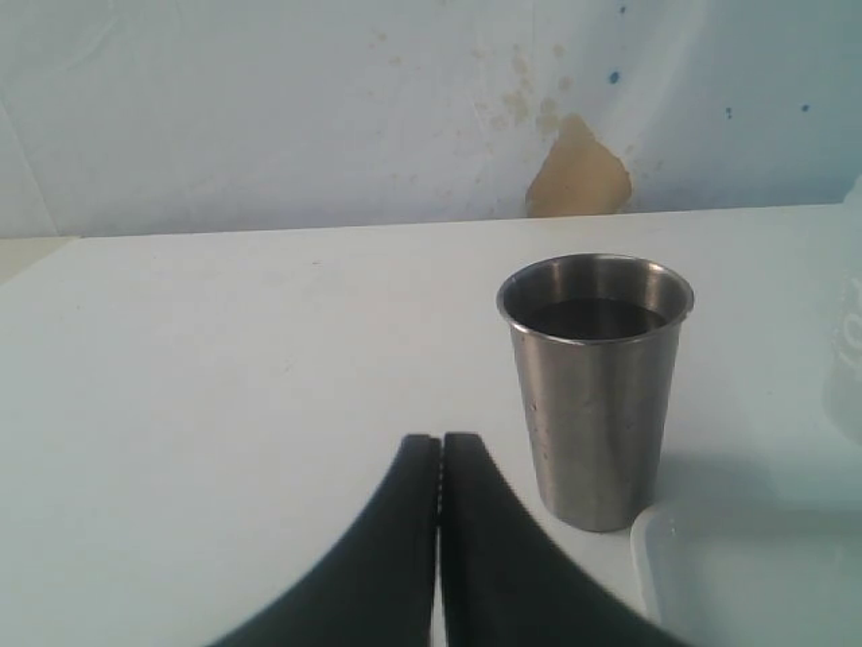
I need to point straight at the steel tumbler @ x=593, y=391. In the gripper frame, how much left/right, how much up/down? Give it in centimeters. 7.0 centimeters to the right, then 7.1 centimeters down
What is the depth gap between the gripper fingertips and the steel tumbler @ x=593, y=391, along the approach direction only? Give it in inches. 6.2 inches
